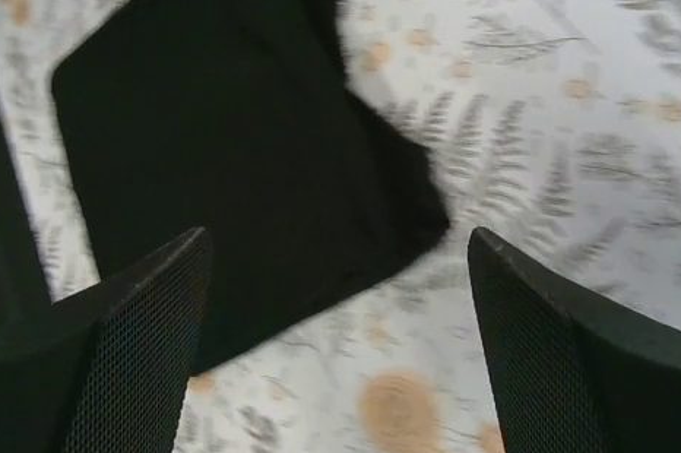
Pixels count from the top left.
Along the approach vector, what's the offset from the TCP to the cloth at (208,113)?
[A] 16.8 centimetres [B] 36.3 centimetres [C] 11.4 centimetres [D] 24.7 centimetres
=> A
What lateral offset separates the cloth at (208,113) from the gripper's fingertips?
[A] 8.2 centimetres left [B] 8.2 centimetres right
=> A
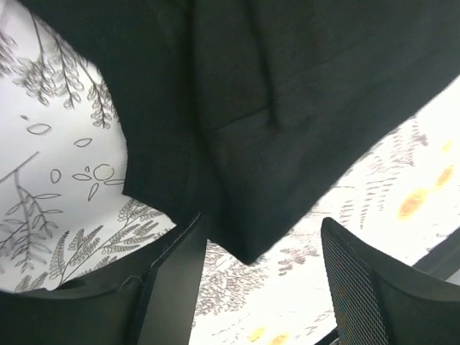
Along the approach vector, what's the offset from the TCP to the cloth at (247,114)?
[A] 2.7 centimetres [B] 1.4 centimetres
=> A
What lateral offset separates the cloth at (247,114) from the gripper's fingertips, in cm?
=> 0.6 centimetres left
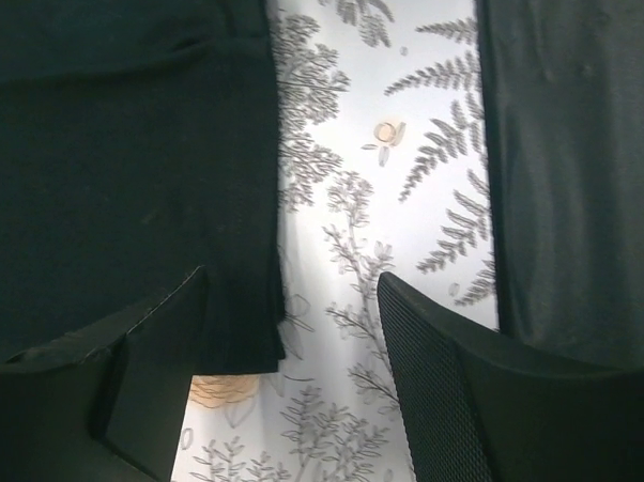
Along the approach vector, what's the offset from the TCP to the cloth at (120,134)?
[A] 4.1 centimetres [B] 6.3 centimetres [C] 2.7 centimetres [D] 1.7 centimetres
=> B
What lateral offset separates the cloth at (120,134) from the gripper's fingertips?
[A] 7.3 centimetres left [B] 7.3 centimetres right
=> A
